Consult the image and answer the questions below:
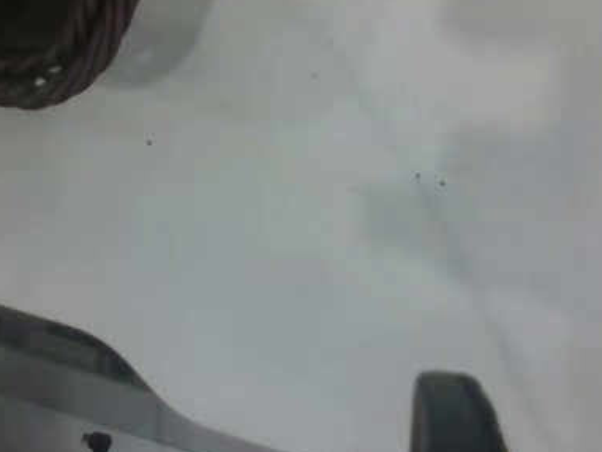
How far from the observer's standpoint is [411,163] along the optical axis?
0.368 meters

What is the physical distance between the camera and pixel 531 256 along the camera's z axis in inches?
14.60

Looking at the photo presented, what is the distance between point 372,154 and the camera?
369 mm

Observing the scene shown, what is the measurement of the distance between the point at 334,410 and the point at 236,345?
0.047 m

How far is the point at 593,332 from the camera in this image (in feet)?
1.228

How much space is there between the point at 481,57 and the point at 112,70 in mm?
141

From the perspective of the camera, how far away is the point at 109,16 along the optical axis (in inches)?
10.83

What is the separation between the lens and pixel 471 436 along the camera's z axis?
107 mm

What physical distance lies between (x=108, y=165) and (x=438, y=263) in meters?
0.136

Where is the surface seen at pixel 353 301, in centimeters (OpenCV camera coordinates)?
(2.0, 3.0, 38.2)

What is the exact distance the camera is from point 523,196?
1.202ft

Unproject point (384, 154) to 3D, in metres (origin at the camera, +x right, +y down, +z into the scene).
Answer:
(0.032, -0.028, 0.369)

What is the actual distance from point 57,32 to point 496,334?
202mm

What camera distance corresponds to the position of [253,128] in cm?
37.2

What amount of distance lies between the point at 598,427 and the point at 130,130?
215 mm

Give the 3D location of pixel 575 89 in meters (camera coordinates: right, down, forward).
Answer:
(0.099, -0.050, 0.357)

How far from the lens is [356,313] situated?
38.3 cm

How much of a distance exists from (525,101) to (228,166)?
0.374ft
